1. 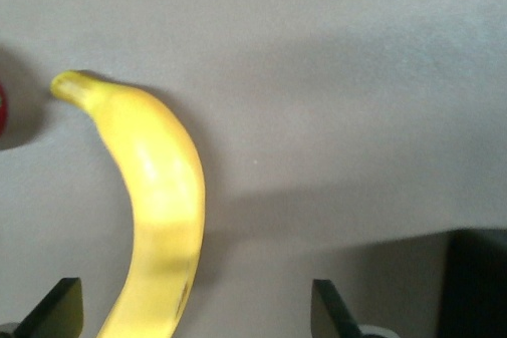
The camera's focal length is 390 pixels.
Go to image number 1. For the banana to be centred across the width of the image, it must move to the right.
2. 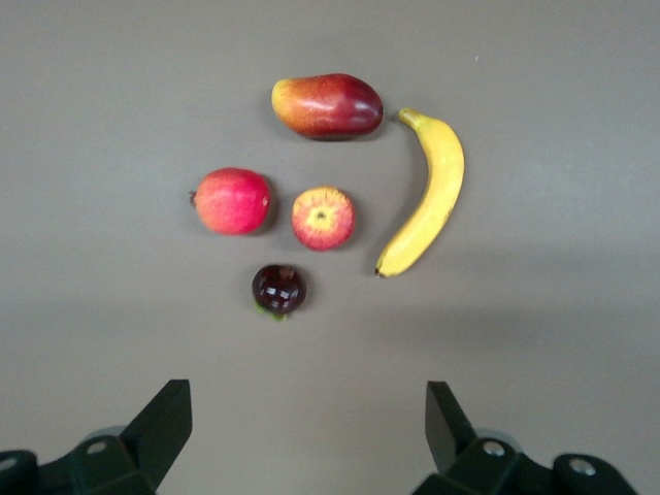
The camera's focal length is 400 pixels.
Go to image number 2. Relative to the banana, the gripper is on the left.
